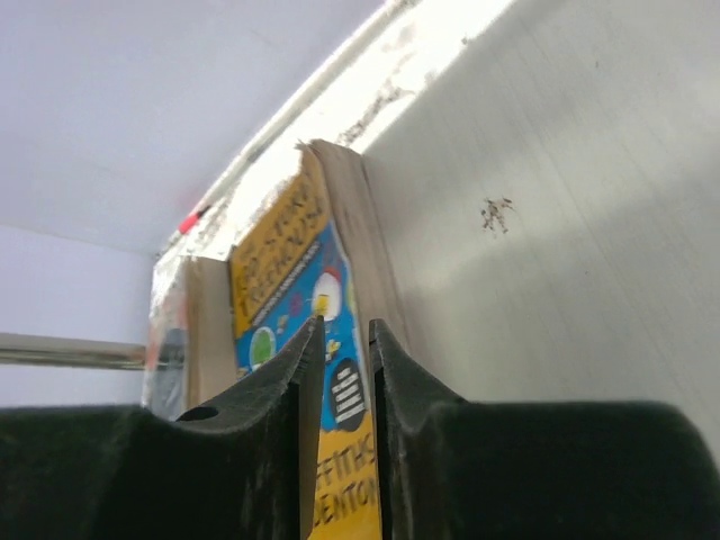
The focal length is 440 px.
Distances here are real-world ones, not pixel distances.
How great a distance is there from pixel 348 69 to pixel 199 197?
339 millimetres

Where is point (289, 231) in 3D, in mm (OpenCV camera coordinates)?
(-44, -25, 264)

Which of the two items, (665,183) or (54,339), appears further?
(54,339)

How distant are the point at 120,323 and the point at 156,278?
0.094 meters

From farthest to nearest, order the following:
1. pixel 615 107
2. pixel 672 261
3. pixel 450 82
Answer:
pixel 450 82 > pixel 615 107 > pixel 672 261

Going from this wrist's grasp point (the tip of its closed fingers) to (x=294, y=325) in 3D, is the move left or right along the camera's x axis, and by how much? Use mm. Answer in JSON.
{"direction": "left", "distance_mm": 32}

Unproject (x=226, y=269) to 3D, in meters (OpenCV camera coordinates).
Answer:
(-0.103, -0.003, 0.332)

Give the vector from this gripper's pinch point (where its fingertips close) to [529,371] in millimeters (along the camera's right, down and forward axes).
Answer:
(67, 17, 14)

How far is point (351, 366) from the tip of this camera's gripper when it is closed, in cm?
4.9

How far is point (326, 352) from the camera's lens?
0.211 m

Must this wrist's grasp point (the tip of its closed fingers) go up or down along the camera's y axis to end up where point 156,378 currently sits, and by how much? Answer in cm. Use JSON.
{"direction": "down", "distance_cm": 6.6}

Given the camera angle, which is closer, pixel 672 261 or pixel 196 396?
pixel 672 261

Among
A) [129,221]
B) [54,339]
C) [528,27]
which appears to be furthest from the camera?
[129,221]

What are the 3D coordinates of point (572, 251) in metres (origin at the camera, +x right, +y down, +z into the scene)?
(0.076, -0.008, 0.160)

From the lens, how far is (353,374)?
19.1 centimetres

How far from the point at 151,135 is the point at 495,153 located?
0.485 m

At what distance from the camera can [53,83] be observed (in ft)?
1.458

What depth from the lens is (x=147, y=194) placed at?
0.636 meters

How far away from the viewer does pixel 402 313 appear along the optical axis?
212mm

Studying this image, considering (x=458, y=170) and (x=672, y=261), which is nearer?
(x=672, y=261)

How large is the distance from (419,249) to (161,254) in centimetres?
65.9

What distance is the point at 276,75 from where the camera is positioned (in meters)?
0.480

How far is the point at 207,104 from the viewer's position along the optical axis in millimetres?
506

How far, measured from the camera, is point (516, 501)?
0.105 feet

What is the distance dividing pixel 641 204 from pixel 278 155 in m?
0.412

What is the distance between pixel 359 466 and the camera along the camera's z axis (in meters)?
0.180

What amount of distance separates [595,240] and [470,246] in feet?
0.171
